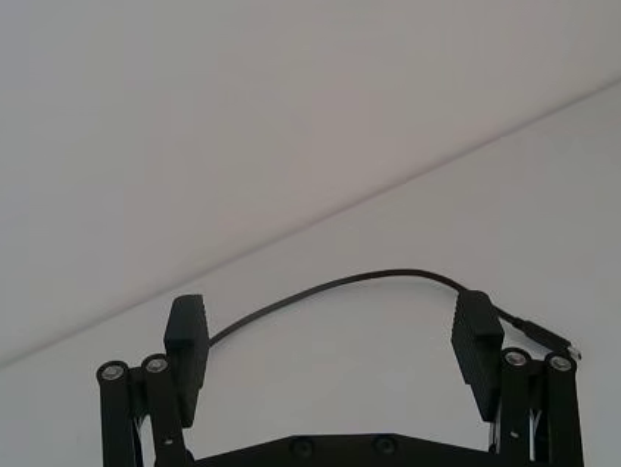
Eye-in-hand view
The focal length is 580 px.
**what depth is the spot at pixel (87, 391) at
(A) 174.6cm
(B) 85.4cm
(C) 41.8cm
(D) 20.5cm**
(C) 41.8cm

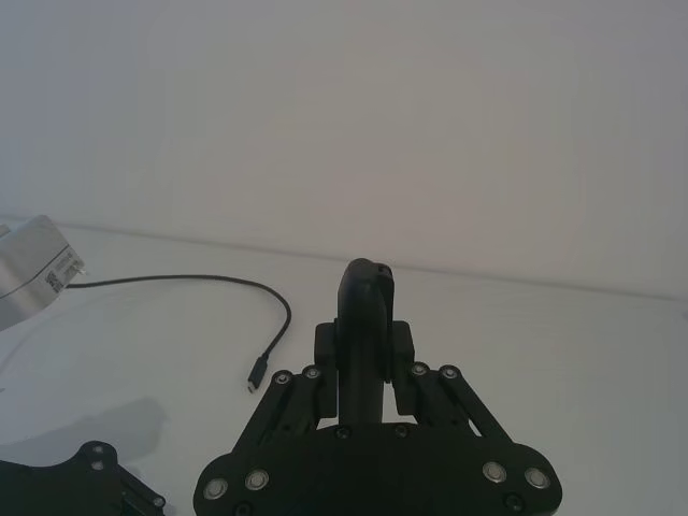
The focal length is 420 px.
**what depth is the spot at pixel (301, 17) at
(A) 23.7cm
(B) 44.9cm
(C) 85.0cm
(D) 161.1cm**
(B) 44.9cm

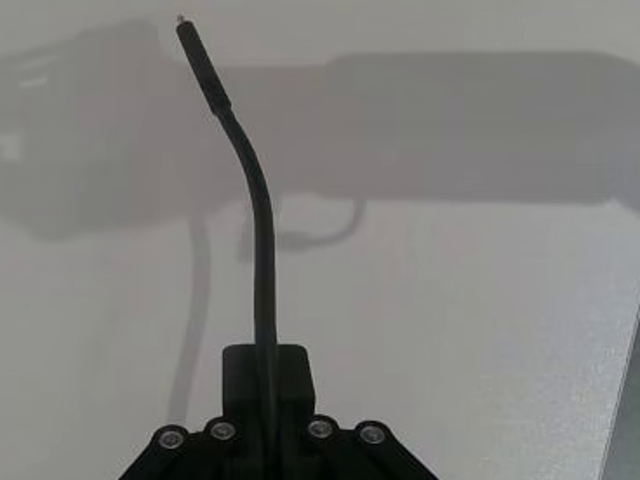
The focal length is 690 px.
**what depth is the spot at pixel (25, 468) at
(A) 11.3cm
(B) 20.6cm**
(B) 20.6cm

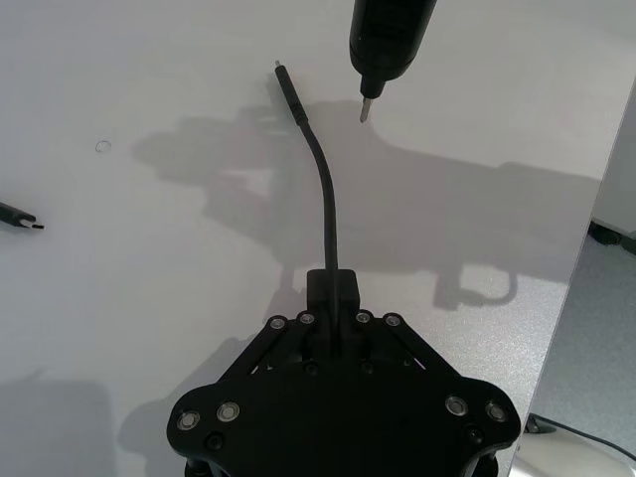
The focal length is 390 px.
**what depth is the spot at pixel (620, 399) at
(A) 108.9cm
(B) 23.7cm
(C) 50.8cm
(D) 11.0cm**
(A) 108.9cm

